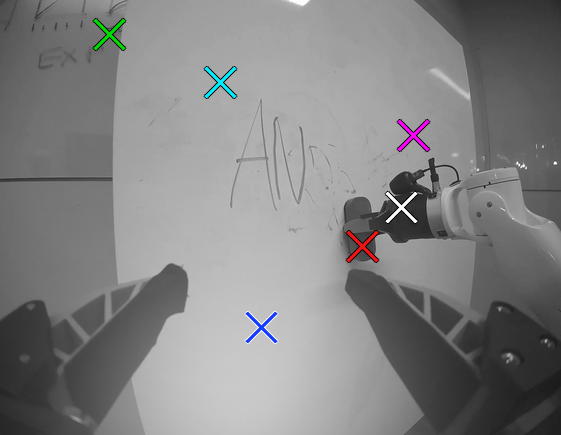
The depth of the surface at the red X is 48 cm.
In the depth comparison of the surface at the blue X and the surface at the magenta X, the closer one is the surface at the blue X.
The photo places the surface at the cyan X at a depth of 34 cm.
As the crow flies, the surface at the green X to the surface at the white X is 70 cm.
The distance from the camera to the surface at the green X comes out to 44 cm.
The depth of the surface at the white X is 40 cm.
